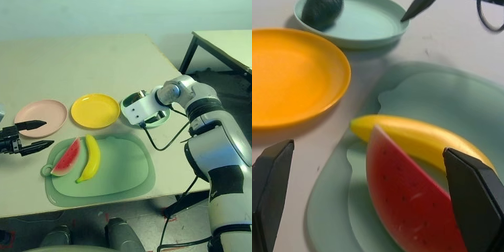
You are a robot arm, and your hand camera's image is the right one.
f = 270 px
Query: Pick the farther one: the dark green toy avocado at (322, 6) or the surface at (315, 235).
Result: My answer is the dark green toy avocado at (322, 6).
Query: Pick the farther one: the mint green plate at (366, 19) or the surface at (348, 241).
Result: My answer is the mint green plate at (366, 19).
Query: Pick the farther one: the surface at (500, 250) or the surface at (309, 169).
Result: My answer is the surface at (309, 169).
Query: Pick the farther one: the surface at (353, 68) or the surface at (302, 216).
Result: My answer is the surface at (353, 68).
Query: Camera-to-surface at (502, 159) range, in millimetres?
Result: Somewhere near 284 millimetres.
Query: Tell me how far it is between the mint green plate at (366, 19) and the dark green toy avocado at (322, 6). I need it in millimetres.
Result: approx 89 millimetres
